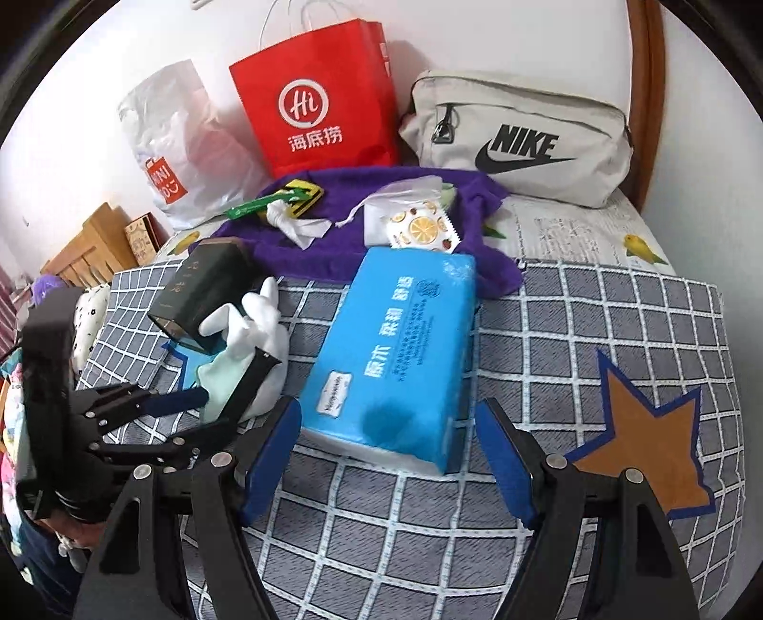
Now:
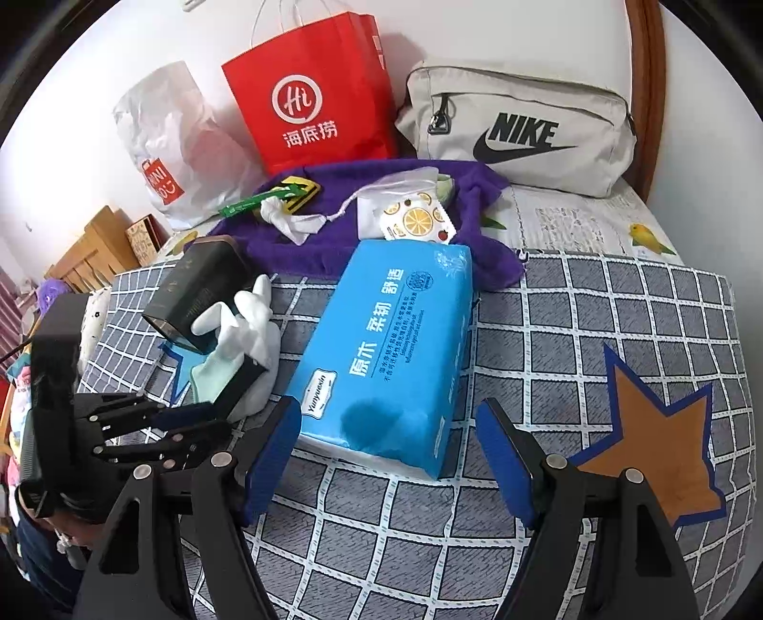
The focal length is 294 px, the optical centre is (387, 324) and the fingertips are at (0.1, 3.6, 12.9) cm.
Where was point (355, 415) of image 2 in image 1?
[372, 414]
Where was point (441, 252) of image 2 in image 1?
[448, 261]
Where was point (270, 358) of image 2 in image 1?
[280, 360]
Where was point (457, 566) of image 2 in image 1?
[464, 556]
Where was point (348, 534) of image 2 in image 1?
[359, 528]
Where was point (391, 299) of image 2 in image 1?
[402, 305]
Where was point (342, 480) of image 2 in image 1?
[352, 477]
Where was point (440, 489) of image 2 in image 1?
[446, 483]
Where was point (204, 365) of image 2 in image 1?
[211, 365]
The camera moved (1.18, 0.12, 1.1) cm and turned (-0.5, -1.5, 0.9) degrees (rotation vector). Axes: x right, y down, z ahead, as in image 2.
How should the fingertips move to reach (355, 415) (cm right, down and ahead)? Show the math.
Same point in image 1: (372, 414)
Lens distortion: small
With the camera's turn undone = (372, 414) rotated by (0.5, 1.5, -0.9) degrees = (381, 411)
Disparity in x = 381 − 355 = 26 px
Pixels from centre = 381 − 387 = -6 px
Depth = (focal length × move right − pixels from centre × move ahead) / disparity = (294 × 1.18 − (-6) × 1.1) / 26 = (346.92 − (-6.6)) / 26 = 353.52 / 26 = 13.6 cm
Right of the camera ≈ -1.5 cm
Down from the camera ≈ 4.4 cm
Offset = (right, down, depth) − fingertips = (-1.5, 4.4, 13.6) − (0.1, 3.6, 12.9) = (-1.6, 0.8, 0.7) cm
Would the fingertips close on that exact spot? yes
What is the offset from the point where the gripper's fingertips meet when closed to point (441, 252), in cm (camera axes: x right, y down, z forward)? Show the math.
Same point in image 1: (448, 261)
Lens distortion: small
With the camera's turn undone = (448, 261) rotated by (0.5, 1.5, -0.9) degrees = (455, 257)
Disparity in x = 455 − 441 = 14 px
Pixels from centre = 455 − 387 = 68 px
Depth = (focal length × move right − pixels from centre × move ahead) / disparity = (294 × 1.18 − 68 × 1.1) / 14 = (346.92 − 74.8) / 14 = 272.12 / 14 = 19.4 cm
Right of the camera ≈ 3.7 cm
Down from the camera ≈ -5.0 cm
Offset = (right, down, depth) − fingertips = (3.7, -5.0, 19.4) − (0.1, 3.6, 12.9) = (3.6, -8.6, 6.5) cm
Would the fingertips close on that exact spot? no
